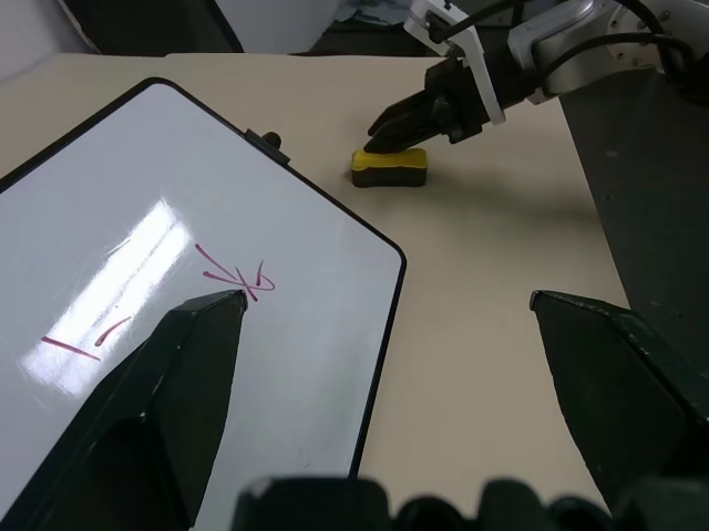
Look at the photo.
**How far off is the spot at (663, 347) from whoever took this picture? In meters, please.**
0.07 meters

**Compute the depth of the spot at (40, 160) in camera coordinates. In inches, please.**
8 inches

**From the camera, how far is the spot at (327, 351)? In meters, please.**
0.24 meters

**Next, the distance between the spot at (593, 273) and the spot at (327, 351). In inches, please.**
9 inches

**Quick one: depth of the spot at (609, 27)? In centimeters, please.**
29 centimeters

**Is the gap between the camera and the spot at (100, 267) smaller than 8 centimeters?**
No

